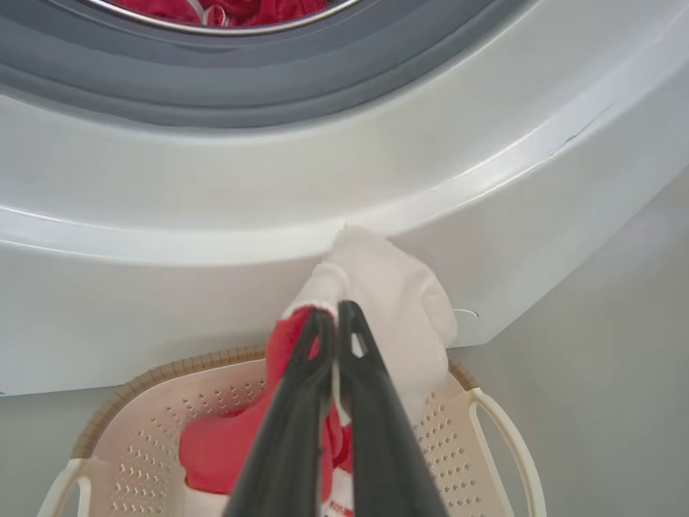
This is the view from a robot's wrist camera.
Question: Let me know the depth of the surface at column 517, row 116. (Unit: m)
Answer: Looks like 0.187 m.

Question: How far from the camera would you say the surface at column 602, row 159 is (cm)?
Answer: About 20.1 cm from the camera.

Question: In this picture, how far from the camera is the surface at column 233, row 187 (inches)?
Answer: Maybe 7.7 in.

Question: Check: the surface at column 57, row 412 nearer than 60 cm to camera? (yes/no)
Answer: Yes.

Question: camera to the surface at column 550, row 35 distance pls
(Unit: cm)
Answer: Its depth is about 15.4 cm.

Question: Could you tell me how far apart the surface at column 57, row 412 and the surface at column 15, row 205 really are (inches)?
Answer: approx 11.3 in

